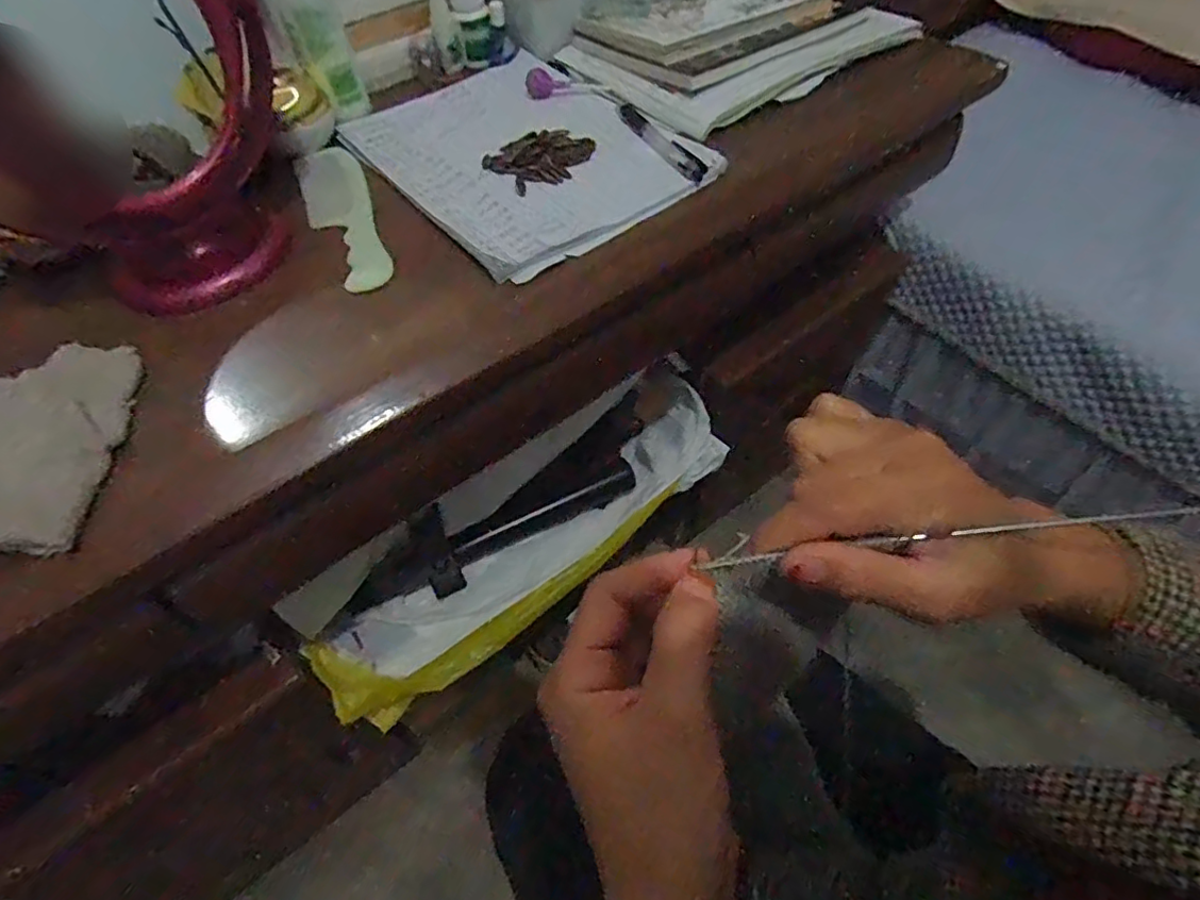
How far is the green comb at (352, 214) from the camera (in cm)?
48.6
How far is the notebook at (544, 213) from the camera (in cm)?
52.2
